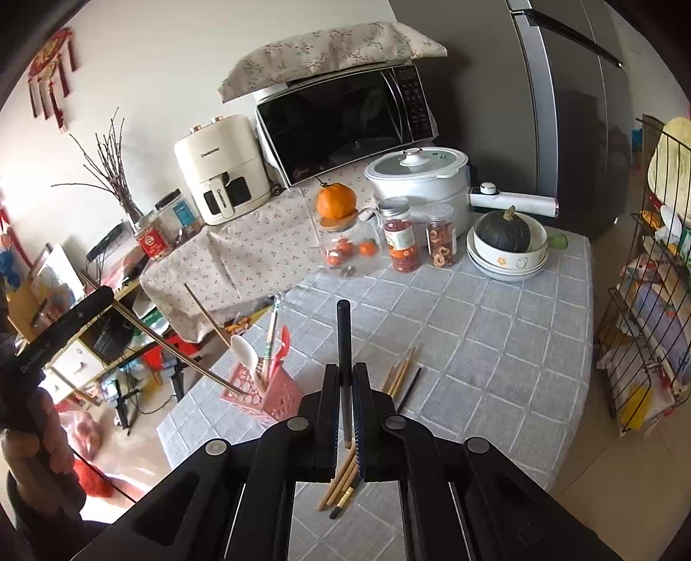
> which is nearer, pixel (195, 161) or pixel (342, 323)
Pixel (342, 323).
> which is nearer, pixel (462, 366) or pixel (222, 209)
Pixel (462, 366).
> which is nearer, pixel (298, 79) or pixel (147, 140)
Pixel (298, 79).
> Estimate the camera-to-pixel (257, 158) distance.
64.5 centimeters.
